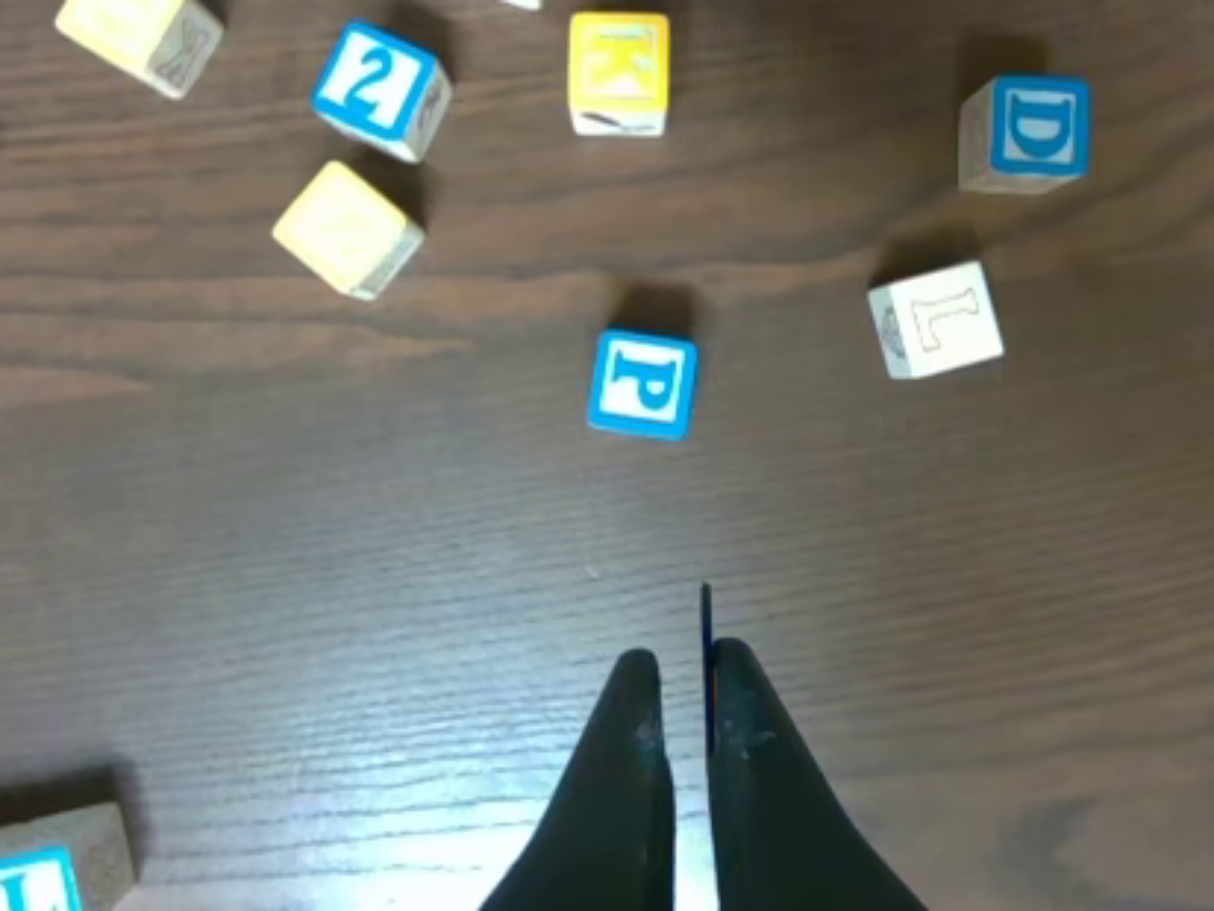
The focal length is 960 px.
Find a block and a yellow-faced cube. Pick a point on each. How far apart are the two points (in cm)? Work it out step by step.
Block: pixel (130, 16), depth ≈ 28.6 cm
Yellow-faced cube: pixel (621, 42), depth ≈ 29.2 cm
Gap in the image plane ≈ 14.8 cm
Depth gap = 29.2 − 28.6 = 0.6 cm
Distance = √(gap in the image plane² + depth gap²) = √(14.8² + 0.6²) = 14.8 cm
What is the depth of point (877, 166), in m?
0.33
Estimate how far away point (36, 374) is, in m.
0.31
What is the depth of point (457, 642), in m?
0.32
